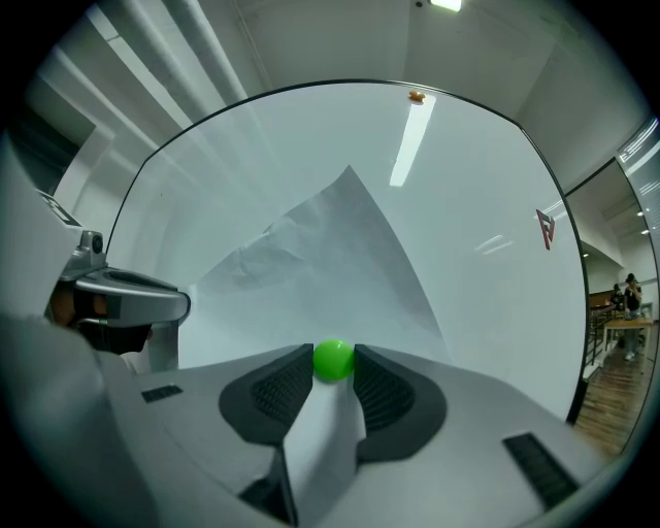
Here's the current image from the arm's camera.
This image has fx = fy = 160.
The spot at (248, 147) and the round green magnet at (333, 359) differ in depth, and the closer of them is the round green magnet at (333, 359).
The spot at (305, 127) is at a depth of seventeen centimetres.
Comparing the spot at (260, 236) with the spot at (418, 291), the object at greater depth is the spot at (260, 236).
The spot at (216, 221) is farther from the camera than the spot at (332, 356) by four centimetres.
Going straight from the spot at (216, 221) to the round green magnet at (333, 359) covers eighteen centimetres.
